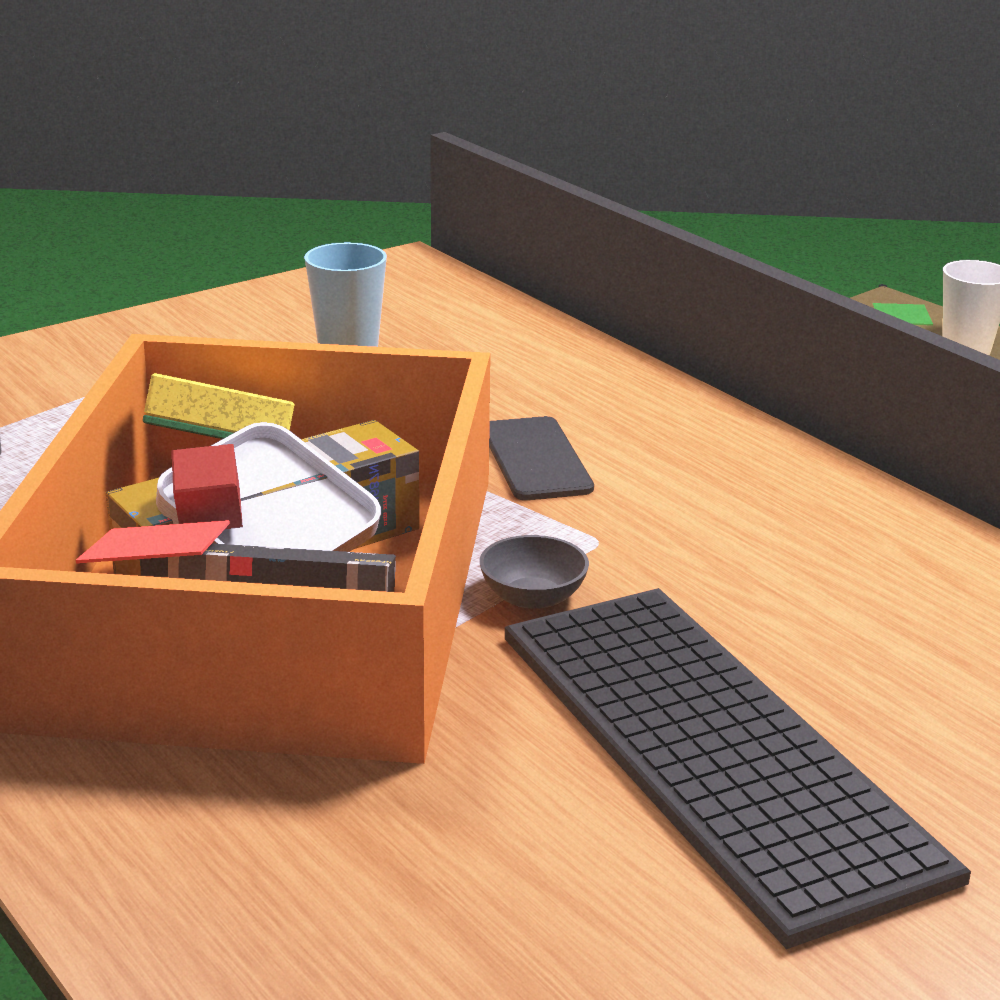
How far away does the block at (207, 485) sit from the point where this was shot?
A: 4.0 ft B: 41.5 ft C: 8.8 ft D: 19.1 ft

A

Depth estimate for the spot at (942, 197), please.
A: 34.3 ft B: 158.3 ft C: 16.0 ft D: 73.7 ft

C

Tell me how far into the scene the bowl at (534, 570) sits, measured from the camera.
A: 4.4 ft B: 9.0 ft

A

